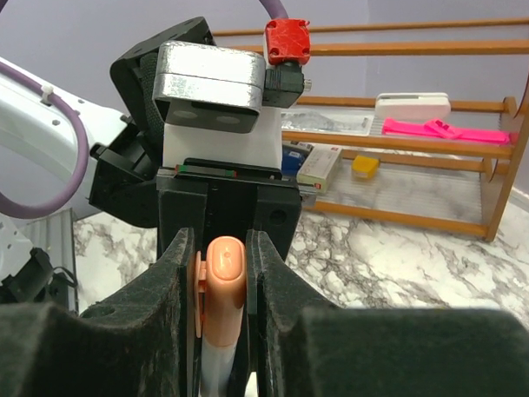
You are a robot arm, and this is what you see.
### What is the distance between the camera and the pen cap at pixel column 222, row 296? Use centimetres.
Approximately 11.9 centimetres.

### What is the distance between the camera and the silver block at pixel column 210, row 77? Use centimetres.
Approximately 13.7 centimetres.

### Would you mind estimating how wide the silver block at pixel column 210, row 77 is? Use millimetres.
Maybe 39 millimetres.

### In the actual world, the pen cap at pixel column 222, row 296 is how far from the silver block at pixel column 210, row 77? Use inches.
Straight line: 3.0 inches.

